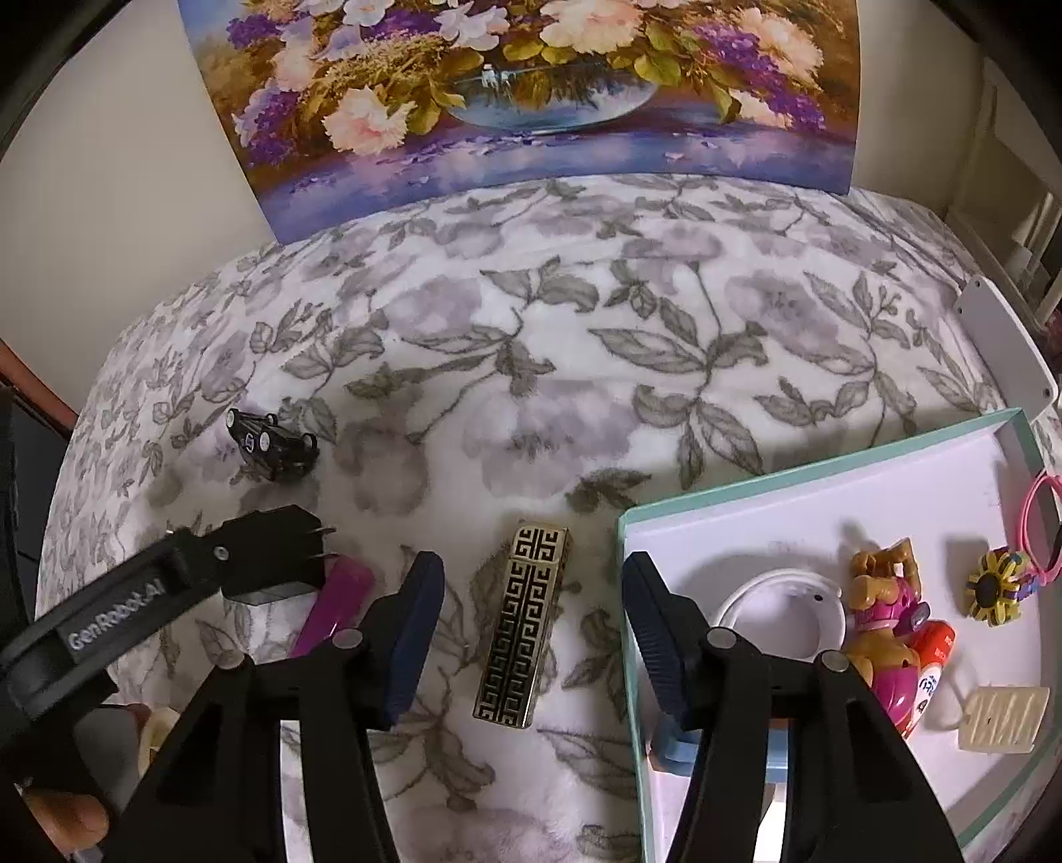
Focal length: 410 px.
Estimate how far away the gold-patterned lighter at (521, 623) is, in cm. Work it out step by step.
Real size: about 2.0 cm
Endpoints: (497, 618), (550, 630)
Size in the image = sqrt((550 - 497)^2 + (630 - 618)^2) = 54 px
Distance = focal length * real size / size in the image = 410 * 2.0 / 54 = 15.2 cm
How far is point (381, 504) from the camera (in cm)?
18.7
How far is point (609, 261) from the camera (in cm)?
22.8
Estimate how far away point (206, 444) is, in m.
0.220
